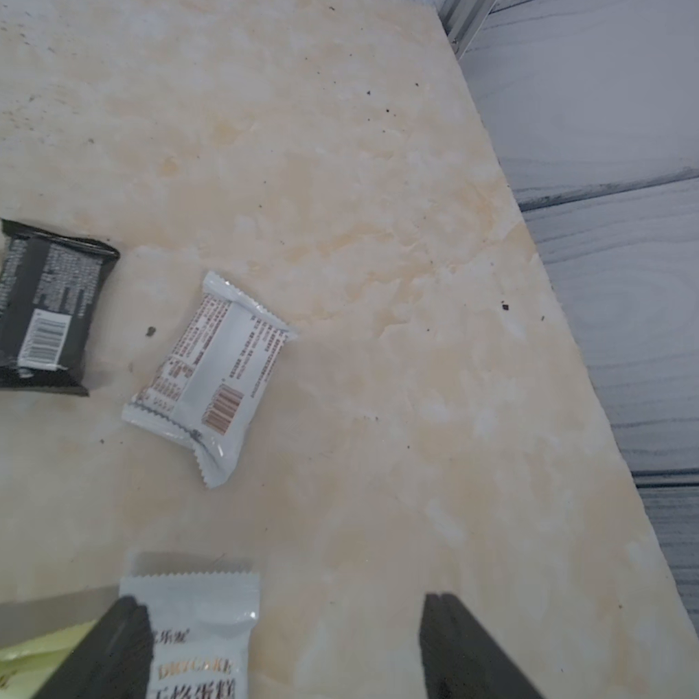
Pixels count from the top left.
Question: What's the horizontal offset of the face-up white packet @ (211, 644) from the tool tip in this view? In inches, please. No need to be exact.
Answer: Left 1 in

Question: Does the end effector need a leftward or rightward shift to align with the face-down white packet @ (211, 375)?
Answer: Left

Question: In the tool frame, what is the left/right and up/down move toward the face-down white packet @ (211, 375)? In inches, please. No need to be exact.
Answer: Left 1 in, down 1 in

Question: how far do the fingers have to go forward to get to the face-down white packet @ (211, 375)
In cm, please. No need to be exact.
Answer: 12 cm

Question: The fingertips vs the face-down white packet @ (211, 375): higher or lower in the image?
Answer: Lower

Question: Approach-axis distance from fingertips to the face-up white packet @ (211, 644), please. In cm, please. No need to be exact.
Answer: 4 cm

